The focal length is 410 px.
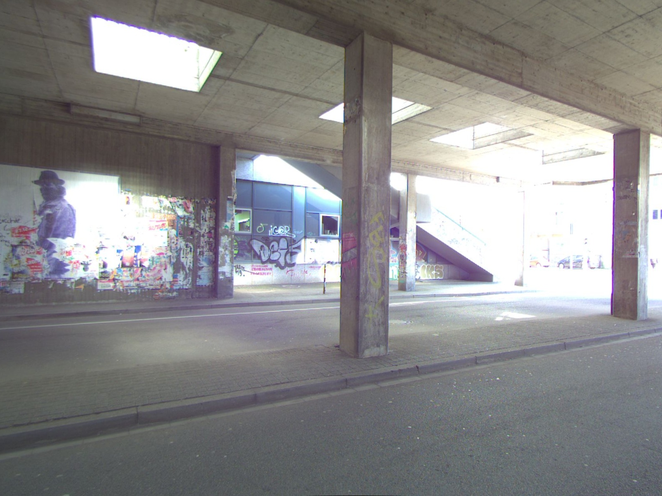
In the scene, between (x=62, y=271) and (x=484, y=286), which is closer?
(x=62, y=271)

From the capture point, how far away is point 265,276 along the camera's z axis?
55.8 ft

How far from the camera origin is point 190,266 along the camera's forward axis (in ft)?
40.4

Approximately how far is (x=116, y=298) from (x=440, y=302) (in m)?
9.00

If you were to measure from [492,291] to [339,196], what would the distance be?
41.0ft

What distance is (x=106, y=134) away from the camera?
11.4 meters

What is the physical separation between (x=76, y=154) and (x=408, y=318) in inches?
368

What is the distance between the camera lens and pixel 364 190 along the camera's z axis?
206 inches

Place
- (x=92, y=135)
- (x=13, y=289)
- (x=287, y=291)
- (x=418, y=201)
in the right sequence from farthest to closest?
1. (x=418, y=201)
2. (x=287, y=291)
3. (x=92, y=135)
4. (x=13, y=289)

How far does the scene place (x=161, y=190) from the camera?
39.2 ft

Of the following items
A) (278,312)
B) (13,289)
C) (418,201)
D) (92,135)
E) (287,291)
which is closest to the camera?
(278,312)

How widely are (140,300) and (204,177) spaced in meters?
3.83

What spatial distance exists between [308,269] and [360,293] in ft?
41.9

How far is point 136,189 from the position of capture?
1165 cm

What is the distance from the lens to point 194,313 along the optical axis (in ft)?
31.8

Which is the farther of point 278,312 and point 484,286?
point 484,286

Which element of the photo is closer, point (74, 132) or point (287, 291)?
point (74, 132)

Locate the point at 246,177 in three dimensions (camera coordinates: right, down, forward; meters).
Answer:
(-3.36, -2.70, 16.61)

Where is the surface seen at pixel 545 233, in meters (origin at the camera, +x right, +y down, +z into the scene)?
(28.42, -1.84, 52.18)

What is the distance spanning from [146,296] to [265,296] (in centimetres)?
325

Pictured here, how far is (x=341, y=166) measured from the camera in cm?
553

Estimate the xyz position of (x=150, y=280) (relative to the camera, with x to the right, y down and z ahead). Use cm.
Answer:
(-506, 88, 1184)

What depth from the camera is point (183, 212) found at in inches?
480
